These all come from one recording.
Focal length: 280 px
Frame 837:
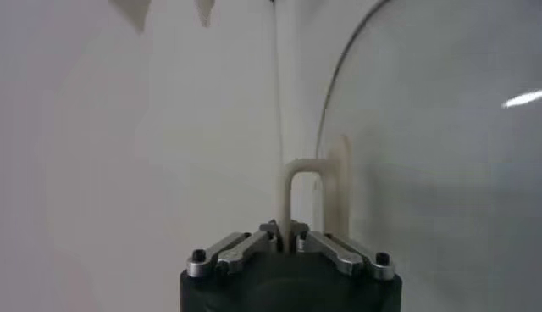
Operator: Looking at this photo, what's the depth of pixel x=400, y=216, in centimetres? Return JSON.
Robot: {"answer_cm": 19.7}
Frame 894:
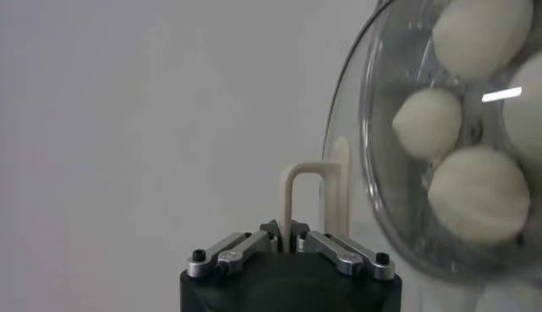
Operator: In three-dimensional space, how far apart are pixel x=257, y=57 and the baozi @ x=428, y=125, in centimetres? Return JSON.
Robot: {"answer_cm": 38.5}
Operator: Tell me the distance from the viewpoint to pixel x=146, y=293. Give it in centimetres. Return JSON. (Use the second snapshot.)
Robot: {"answer_cm": 55.8}
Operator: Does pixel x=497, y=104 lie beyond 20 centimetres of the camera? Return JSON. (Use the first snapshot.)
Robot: {"answer": false}
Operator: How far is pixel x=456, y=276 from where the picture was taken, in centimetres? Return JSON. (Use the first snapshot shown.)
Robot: {"answer_cm": 15.1}
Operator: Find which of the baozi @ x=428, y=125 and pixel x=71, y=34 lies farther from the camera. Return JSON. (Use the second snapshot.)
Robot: {"answer": "pixel x=71, y=34"}
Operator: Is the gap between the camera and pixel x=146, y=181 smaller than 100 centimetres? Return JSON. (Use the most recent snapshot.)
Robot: {"answer": true}
